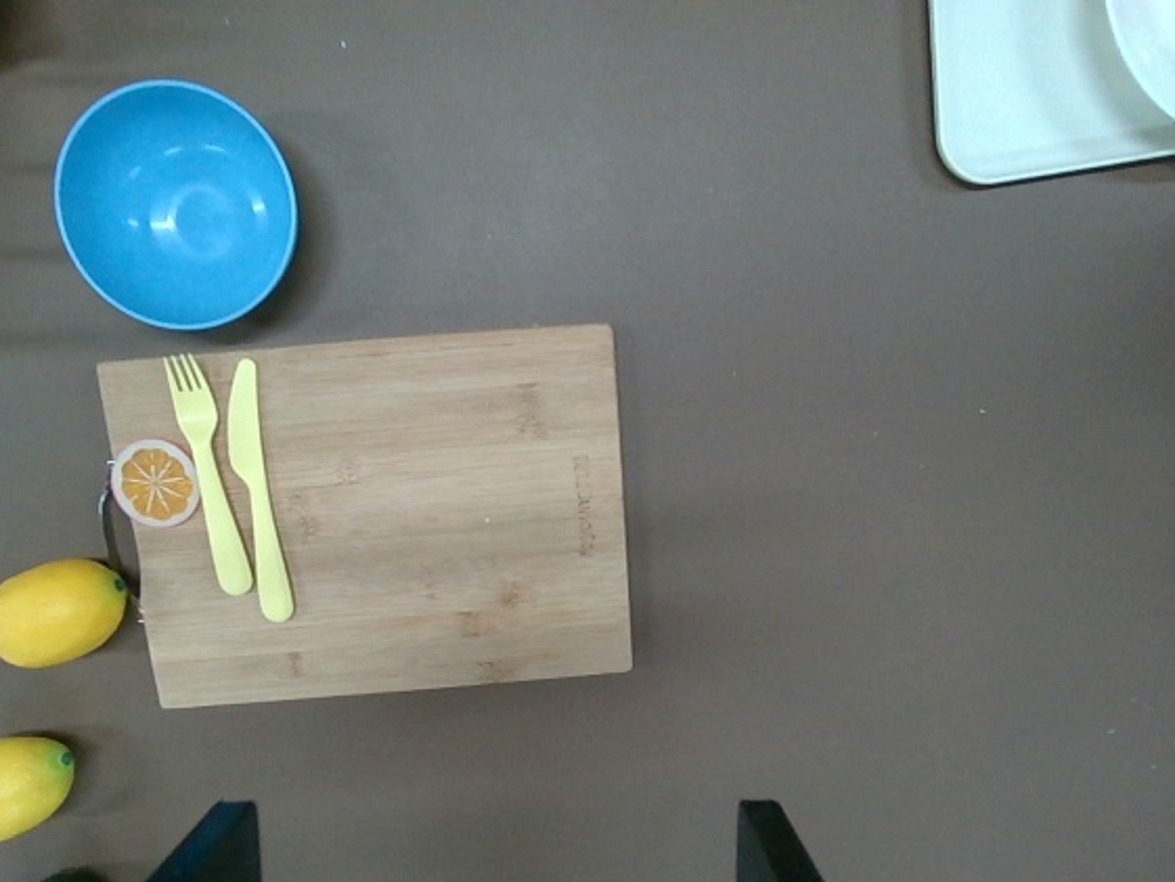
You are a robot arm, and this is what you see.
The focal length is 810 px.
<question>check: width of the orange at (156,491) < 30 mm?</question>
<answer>no</answer>
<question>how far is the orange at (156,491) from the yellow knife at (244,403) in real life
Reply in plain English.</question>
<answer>Close to 83 mm.</answer>
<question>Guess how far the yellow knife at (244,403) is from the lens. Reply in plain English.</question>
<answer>Maybe 515 mm.</answer>
